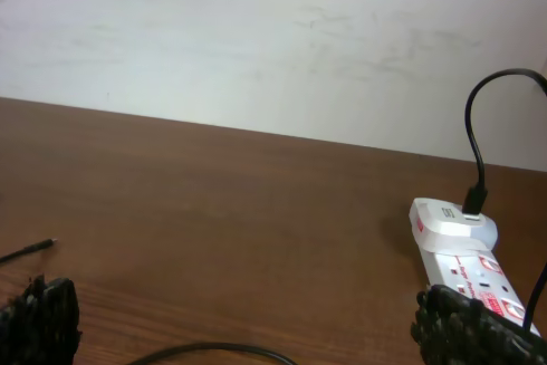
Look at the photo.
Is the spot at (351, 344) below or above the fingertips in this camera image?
below

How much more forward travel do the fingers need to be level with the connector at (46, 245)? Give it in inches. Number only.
8.3

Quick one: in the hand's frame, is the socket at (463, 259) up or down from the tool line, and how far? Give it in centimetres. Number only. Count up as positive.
-14.6

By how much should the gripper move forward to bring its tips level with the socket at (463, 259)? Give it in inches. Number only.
7.8

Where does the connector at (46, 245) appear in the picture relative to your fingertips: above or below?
above

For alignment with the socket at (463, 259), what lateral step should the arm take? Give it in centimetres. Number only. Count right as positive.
19.5

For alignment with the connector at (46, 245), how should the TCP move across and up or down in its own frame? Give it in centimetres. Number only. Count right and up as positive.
(-20.0, -14.0)

